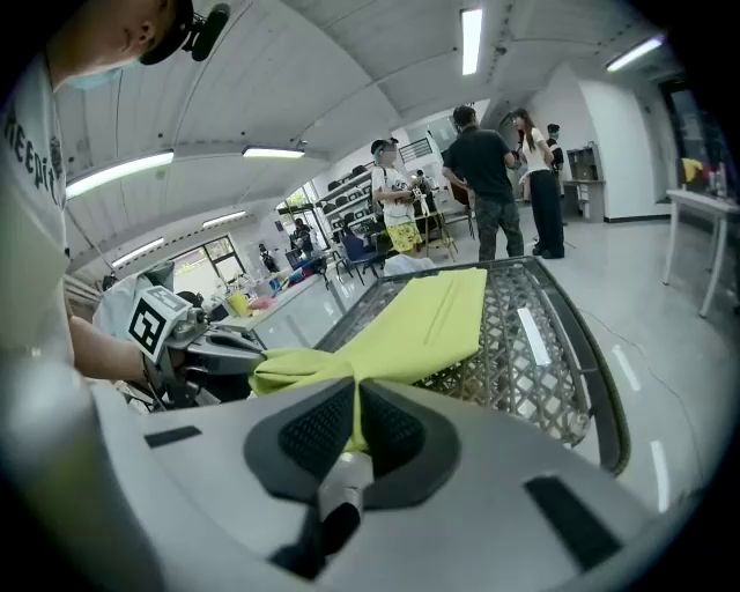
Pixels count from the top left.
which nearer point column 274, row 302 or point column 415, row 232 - point column 274, row 302
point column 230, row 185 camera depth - 2.67 meters
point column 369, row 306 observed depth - 0.60 meters
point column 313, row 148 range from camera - 2.92 meters
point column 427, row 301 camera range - 0.44 meters
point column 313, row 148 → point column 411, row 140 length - 5.57 meters
